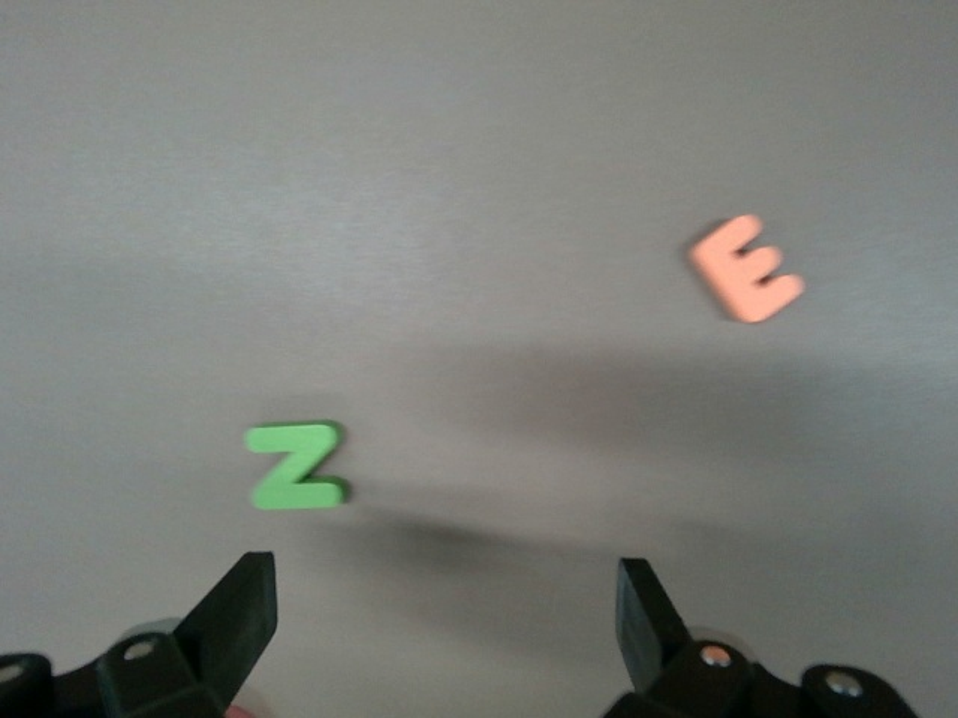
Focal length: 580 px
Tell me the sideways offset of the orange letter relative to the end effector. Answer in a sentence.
It comes to 9.1 cm to the right.
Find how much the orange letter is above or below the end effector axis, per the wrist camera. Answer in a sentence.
That's 9.0 cm up, gripper frame.
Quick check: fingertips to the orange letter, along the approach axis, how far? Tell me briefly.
Still 2.9 cm.
